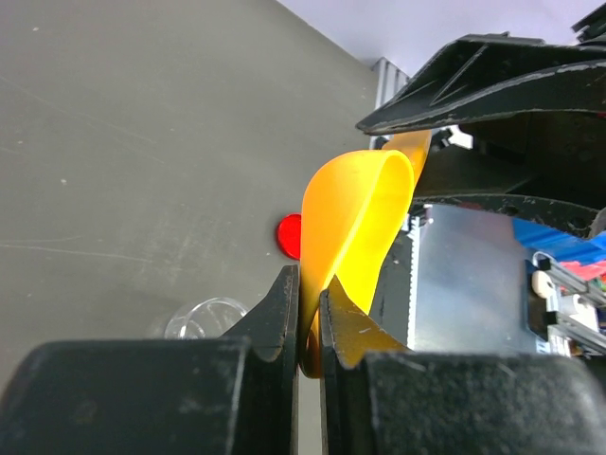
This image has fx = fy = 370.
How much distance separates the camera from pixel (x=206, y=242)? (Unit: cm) Roughly 44.2 cm.
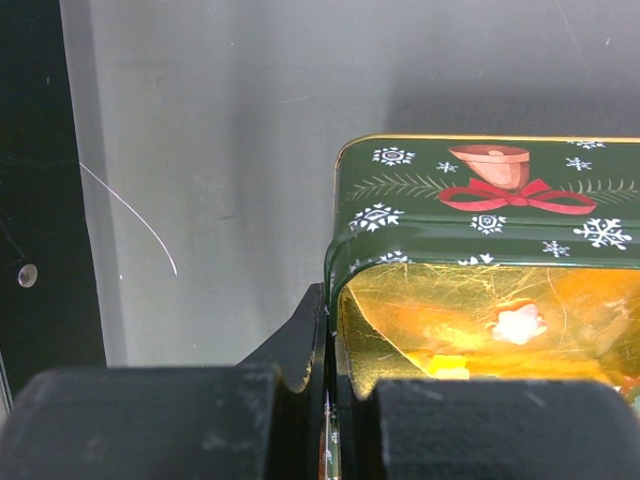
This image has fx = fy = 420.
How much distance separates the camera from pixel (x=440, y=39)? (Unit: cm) Roughly 17.0 cm.
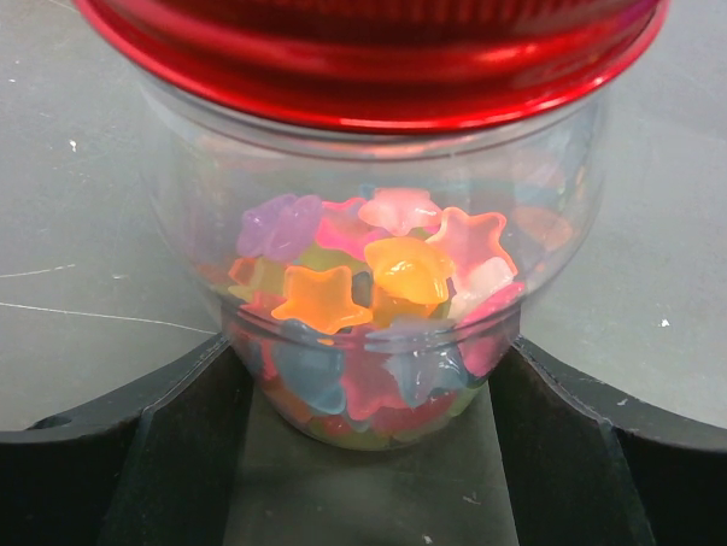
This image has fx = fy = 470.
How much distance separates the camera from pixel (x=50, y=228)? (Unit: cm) Roughly 17.2 cm.
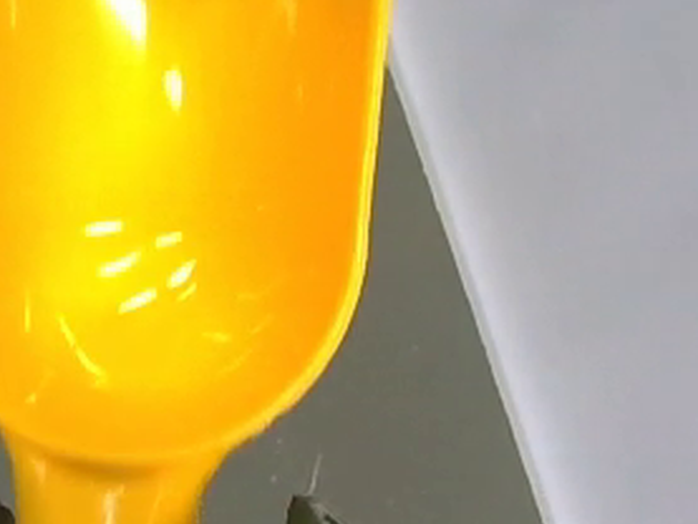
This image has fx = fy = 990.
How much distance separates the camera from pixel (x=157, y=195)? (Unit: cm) Roughly 14.0 cm.
